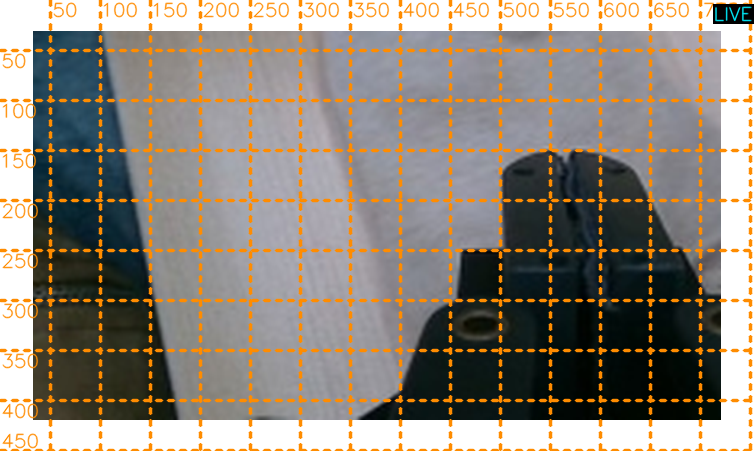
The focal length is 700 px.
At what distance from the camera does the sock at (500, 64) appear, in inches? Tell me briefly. 7.1 in, roughly.
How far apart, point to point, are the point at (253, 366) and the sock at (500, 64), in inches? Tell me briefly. approx 3.8 in
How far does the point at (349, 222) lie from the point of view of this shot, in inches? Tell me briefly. Depth: 7.1 in.
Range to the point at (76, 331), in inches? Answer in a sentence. Its depth is about 8.9 in.
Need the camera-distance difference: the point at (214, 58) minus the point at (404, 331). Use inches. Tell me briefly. 1.3 in farther.
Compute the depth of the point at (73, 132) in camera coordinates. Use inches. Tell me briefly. 12.4 in or so.
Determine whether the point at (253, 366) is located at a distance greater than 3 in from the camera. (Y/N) Y
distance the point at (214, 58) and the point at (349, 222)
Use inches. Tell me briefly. Close to 2.5 in.
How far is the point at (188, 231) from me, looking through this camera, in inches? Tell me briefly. Somewhere near 7.5 in.
